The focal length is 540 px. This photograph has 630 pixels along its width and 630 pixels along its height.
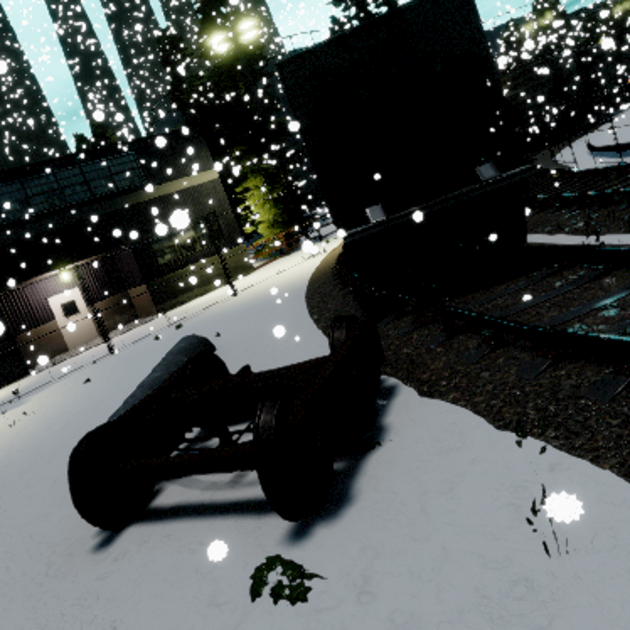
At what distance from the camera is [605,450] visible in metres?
3.95

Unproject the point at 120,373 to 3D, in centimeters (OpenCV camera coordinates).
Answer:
(-503, 147, 1319)

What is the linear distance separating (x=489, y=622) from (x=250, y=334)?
9618 millimetres

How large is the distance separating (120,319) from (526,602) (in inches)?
930

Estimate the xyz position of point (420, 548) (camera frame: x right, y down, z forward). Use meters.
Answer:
(0.62, 1.46, 3.56)

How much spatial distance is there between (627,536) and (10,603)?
443 cm

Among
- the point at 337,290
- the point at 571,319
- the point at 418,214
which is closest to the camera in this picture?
the point at 571,319

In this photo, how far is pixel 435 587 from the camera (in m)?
3.22

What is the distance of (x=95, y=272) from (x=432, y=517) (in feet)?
74.8

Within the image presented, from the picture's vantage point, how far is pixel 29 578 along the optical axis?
455cm

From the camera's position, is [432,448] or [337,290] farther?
[337,290]

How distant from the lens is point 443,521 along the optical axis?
377cm

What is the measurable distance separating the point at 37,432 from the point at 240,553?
7840mm

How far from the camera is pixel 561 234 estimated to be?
1093 cm

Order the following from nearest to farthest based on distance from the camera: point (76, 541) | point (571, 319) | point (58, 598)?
point (58, 598) → point (76, 541) → point (571, 319)

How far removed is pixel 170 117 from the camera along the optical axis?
4283 cm

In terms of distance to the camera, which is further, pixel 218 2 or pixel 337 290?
pixel 218 2

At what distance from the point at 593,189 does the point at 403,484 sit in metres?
12.1

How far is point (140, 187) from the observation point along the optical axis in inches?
919

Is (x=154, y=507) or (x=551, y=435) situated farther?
(x=154, y=507)

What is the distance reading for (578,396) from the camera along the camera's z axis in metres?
4.63

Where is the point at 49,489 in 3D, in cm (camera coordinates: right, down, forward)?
(-355, 231, 675)

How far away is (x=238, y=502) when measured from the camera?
4.83m
